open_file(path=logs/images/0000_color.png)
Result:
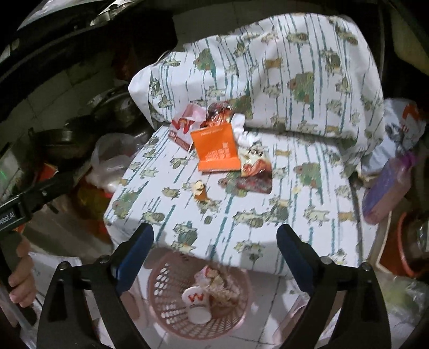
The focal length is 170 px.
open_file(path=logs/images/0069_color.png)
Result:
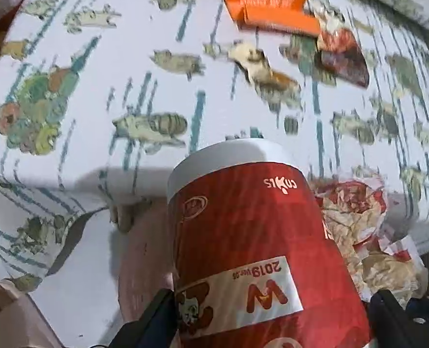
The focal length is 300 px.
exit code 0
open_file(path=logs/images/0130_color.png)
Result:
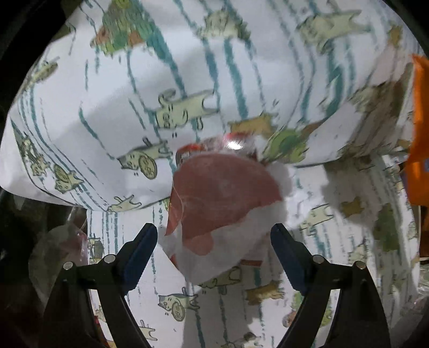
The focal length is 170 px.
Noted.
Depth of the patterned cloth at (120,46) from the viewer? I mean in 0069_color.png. 9.0 inches
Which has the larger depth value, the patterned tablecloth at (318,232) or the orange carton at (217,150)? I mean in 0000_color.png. The orange carton
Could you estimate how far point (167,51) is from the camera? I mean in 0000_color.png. 16.9 inches
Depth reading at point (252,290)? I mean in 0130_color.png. 5.8 inches
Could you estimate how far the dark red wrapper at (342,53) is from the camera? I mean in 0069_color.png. 11.3 inches
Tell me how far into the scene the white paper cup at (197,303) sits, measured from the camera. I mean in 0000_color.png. 13.7 inches
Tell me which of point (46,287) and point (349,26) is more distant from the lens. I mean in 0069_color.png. Point (46,287)
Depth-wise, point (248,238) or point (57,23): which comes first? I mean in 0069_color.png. Point (248,238)
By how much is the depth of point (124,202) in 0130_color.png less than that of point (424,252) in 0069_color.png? 7.5 inches
